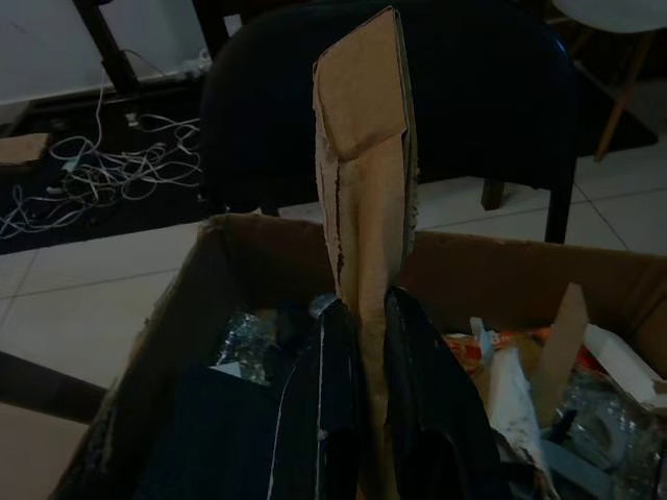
### Let me know how far beyond the spot at pixel (240,346) the spot at pixel (81,206) sits along the viewing direction.
91.7 centimetres

### Which is farther from the spot the photo was taken from, the spot at pixel (615,449) or the cardboard strip at (366,125)?
The spot at pixel (615,449)

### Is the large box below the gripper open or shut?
open

### How much distance separates the camera from the spot at pixel (564,459)?
34.1 centimetres

### Distance between the cardboard strip at (366,125) and the spot at pixel (614,343) please
40.2 centimetres

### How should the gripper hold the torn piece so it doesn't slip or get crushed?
firmly but gently, near its middle

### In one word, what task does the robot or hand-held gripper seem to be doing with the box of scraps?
sorting

